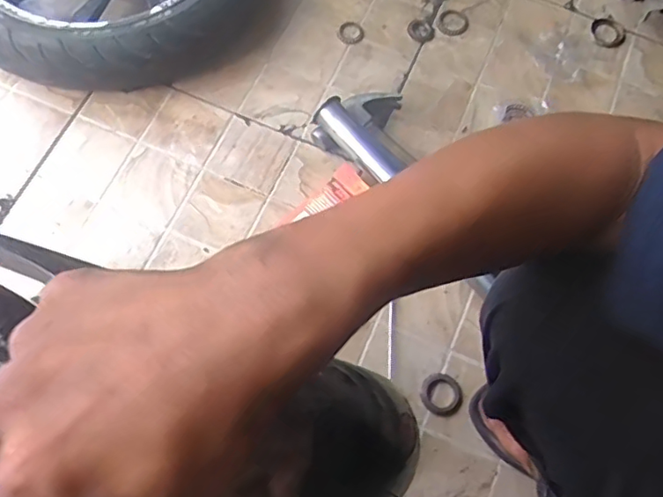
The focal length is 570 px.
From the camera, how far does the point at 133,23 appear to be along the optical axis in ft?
2.607

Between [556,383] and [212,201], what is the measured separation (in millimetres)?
562

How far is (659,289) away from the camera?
0.901ft

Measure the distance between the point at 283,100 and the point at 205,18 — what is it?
0.156 m

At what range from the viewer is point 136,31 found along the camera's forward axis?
0.778 meters

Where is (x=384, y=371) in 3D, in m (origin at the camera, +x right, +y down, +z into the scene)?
(0.066, 0.153, 0.708)

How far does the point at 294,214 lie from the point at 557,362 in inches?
20.12

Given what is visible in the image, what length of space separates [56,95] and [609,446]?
2.717ft

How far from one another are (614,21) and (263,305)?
96.8cm

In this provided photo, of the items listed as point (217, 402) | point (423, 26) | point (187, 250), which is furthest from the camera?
point (423, 26)

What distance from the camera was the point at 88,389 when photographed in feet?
0.590

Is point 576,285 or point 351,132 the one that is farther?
point 351,132

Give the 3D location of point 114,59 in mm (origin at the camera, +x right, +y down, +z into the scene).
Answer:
(-296, -257, 791)

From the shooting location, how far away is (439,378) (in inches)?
28.17

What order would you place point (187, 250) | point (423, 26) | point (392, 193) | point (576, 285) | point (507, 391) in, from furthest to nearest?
point (423, 26) → point (187, 250) → point (507, 391) → point (576, 285) → point (392, 193)

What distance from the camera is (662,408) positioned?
307mm

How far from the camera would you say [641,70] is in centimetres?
91.8

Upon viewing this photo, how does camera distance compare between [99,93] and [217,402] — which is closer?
[217,402]

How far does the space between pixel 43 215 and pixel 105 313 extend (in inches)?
25.94

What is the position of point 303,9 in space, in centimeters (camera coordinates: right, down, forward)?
(-4.4, -37.9, 91.4)

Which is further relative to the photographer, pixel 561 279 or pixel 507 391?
pixel 507 391

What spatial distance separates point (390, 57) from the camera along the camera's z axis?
89.6cm

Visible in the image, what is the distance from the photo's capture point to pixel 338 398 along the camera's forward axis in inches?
20.02
